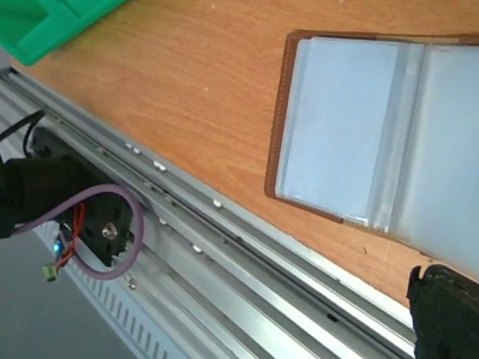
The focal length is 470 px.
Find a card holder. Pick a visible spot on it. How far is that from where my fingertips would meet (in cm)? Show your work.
Where the fingertips would meet: at (191, 290), depth ≈ 9.5 cm
Card holder: at (403, 81), depth ≈ 23.1 cm
Ahead = object depth − fingertip depth = 23.1 − 9.5 = 13.6 cm
Right of the fingertips ≈ 10.5 cm
Down from the fingertips ≈ -5.4 cm
Distance = √(ahead² + right² + down²) = √(13.6² + 10.5² + (-5.4)²) = 18.0 cm
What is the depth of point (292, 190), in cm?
27.7
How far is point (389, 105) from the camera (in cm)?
23.6
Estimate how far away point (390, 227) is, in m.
0.236
